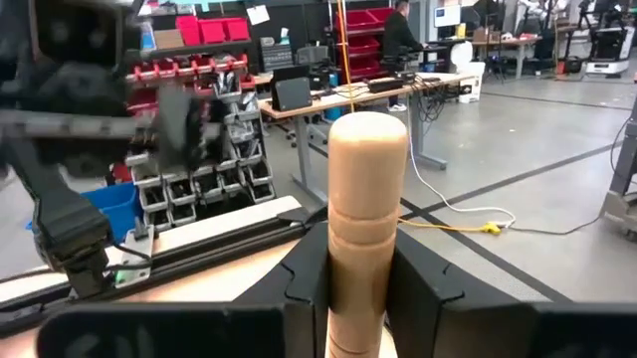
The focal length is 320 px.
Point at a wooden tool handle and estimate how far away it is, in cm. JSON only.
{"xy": [367, 210], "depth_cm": 7.4}
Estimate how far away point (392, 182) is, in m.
0.072
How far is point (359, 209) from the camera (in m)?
0.075
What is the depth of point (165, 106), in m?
0.204
